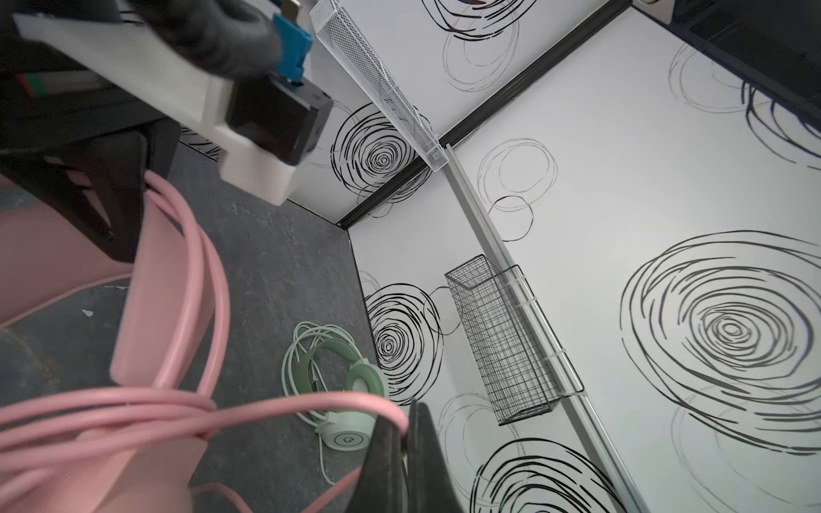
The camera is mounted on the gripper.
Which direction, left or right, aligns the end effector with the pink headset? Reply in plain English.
Left!
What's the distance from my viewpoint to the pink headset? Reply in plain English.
That's 8.7 centimeters.
